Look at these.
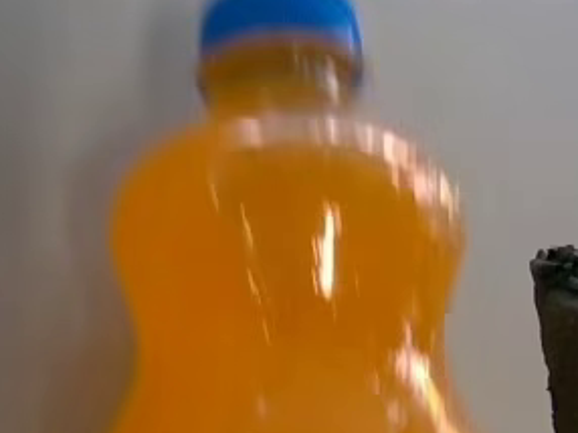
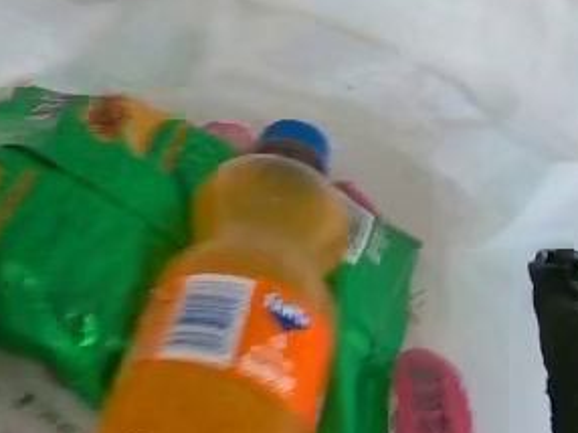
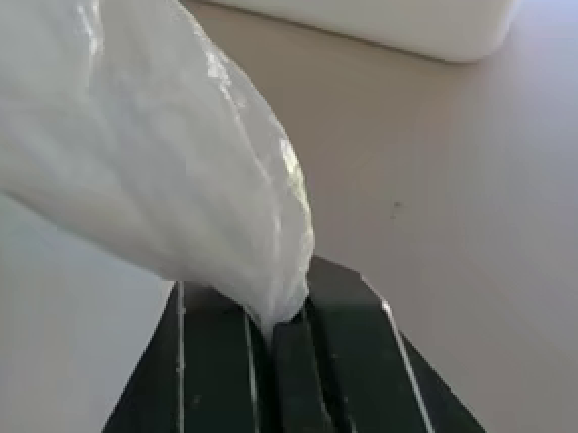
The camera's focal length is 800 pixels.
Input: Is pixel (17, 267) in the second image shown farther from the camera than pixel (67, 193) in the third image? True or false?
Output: True
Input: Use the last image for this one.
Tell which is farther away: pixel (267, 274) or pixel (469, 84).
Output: Pixel (469, 84)
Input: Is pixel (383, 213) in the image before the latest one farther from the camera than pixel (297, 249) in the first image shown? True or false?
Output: True
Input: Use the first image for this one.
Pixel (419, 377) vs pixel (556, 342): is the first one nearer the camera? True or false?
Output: False
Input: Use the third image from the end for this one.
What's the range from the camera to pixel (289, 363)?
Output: 4.4 in
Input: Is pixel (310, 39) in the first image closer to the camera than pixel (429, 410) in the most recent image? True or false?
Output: False
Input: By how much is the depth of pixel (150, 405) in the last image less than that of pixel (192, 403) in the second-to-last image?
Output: 5.3 in
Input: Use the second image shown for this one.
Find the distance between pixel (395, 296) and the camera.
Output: 10.8 in
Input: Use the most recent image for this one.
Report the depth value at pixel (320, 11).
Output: 15.6 in
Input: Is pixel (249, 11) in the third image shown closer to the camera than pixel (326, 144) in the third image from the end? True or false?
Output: False
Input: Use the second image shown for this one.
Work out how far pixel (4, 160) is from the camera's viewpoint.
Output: 10.5 in
